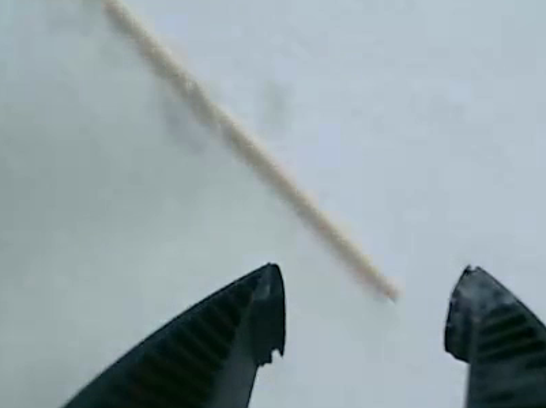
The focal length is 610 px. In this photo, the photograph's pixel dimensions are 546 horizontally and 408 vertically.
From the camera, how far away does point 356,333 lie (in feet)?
0.716

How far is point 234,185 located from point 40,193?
0.062 m

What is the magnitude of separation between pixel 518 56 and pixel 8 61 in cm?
19.6

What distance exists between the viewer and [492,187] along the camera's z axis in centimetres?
24.3

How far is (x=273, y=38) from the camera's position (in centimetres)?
22.5

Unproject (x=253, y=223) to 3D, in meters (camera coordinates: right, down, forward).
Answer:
(-0.007, 0.007, 0.215)

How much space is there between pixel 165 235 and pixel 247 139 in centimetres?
4.4

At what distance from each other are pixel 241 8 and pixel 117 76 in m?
0.052

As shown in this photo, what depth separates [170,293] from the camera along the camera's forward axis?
204mm

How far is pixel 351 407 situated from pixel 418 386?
27 millimetres

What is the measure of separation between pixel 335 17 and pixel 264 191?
0.074 metres

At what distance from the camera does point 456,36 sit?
0.811 ft

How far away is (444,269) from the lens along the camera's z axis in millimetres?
233

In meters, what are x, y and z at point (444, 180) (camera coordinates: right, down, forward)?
(0.067, -0.009, 0.238)

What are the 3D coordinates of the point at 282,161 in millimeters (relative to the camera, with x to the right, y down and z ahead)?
(3, -15, 220)

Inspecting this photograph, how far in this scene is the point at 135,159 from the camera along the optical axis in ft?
0.674

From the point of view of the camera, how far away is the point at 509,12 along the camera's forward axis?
25.7 centimetres

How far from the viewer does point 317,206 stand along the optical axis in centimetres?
22.2
